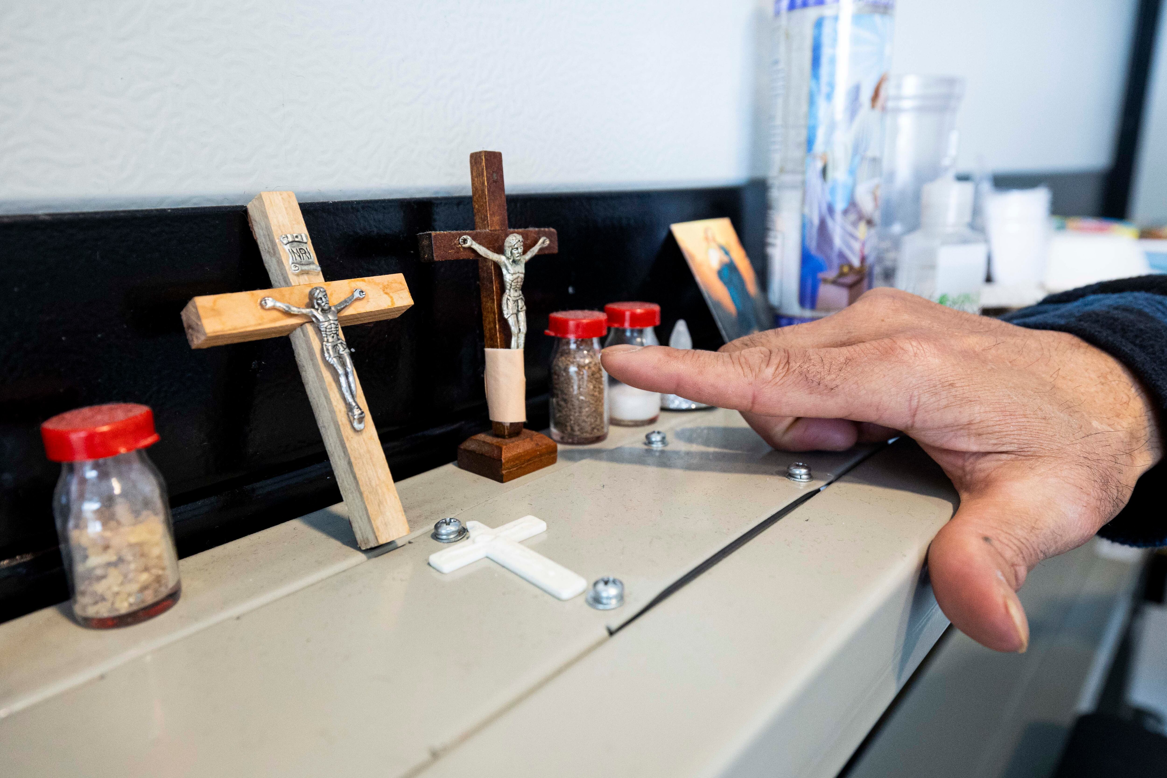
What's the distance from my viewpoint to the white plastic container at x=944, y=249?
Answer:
Maybe 46.8 cm.
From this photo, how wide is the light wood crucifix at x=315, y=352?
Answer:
Close to 6.8 cm.
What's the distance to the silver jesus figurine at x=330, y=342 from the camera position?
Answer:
About 25.4 cm from the camera.
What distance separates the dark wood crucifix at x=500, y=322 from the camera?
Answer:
Estimated at 30.7 cm.
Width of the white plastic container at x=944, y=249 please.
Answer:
It's about 5.1 cm across.
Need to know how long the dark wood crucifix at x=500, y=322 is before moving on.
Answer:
Roughly 12.2 cm at its longest.
